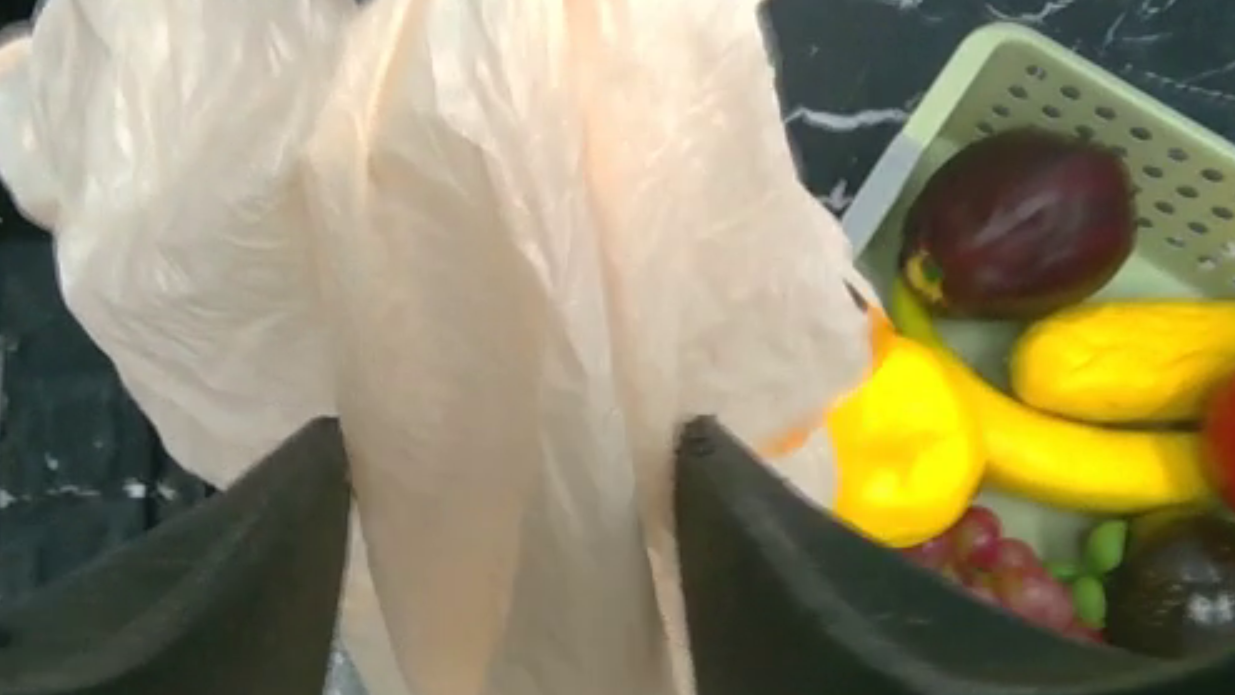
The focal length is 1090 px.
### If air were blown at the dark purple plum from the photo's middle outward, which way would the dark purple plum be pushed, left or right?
right

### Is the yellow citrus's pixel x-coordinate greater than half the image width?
yes

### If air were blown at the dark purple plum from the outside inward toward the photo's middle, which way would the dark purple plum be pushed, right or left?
left

